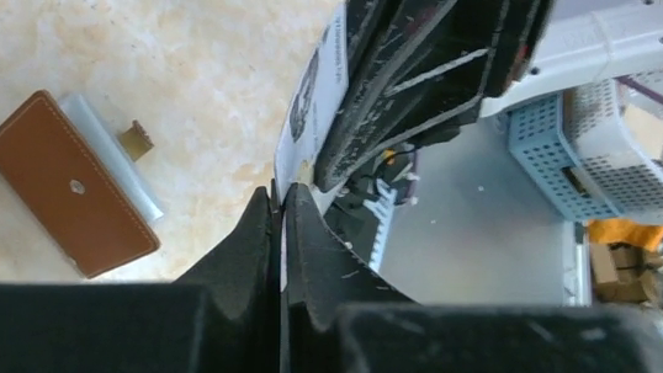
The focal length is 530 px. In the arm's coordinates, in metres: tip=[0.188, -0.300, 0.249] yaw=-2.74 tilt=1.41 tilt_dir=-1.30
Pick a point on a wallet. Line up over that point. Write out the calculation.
Wallet: at (37, 149)
Going straight down, the gripper lands at: (27, 308)
Gap right in the picture: about -0.025 m
Gap up in the picture: about 0.078 m
Picture right, in the arm's axes = (cos(yaw), sin(yaw)) = (cos(-2.74), sin(-2.74)) = (-0.920, -0.391)
Picture up, in the arm's axes = (-sin(yaw), cos(yaw)) = (0.391, -0.920)
Move = gap right * picture right + gap up * picture up = -0.025 * (-0.920, -0.391) + 0.078 * (0.391, -0.920) = (0.053, -0.062) m
Goal = tip + move = (0.188, -0.300) + (0.053, -0.062) = (0.241, -0.362) m
Distance to move = sqrt(0.053^2 + (-0.062)^2) = 0.082 m
Lined up before the move (within 0.02 m)? 0.082 >= 0.02, so no
